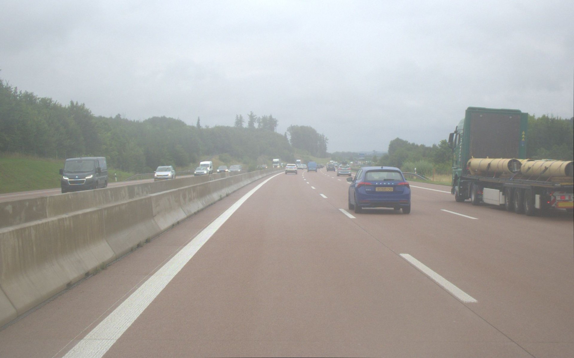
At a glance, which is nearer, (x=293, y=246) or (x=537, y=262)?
(x=537, y=262)

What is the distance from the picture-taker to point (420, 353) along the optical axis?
836 cm

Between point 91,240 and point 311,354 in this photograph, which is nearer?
point 311,354

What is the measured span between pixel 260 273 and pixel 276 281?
973mm

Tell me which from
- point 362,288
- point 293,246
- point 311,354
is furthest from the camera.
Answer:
point 293,246

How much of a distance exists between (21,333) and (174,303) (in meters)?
2.33

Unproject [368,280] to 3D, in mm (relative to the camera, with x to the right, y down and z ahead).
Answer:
(1096, 1387, 13530)

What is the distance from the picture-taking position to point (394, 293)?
12.2 meters

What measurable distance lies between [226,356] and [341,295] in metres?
4.19

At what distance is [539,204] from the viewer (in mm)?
30637

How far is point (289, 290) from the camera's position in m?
12.4

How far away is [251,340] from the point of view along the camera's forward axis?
887cm

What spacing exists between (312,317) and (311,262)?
5.81m

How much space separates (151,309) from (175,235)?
35.5 ft

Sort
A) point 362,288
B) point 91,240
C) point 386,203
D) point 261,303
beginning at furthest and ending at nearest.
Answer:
point 386,203 → point 91,240 → point 362,288 → point 261,303

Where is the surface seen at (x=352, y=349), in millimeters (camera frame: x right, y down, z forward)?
(558, 1437, 8496)

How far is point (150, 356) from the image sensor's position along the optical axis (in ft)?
26.6

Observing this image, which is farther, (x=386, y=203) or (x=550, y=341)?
(x=386, y=203)

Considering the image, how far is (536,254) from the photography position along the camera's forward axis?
17.9 metres

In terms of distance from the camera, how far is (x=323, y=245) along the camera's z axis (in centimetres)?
1931

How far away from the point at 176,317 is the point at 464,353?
3089 mm

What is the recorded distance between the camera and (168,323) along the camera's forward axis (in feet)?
31.9

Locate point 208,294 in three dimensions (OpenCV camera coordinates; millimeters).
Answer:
(-893, 1383, 11925)
